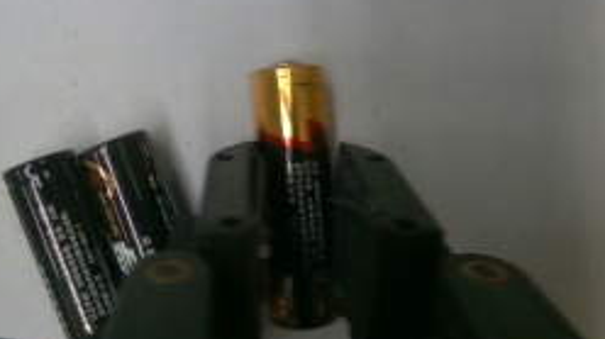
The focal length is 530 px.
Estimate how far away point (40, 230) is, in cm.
9.8
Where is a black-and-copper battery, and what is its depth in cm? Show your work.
Location: (289, 84)
Endpoints: (288, 64), (301, 327)
Apparent size = √((301 − 288)² + (327 − 64)²) = 263 px
Real size ≈ 4.5 cm
Depth = focal length × real size ÷ apparent size = 530 × 4.5 ÷ 263 = 9.1 cm
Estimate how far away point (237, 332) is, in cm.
7.5
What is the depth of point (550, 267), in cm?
11.3
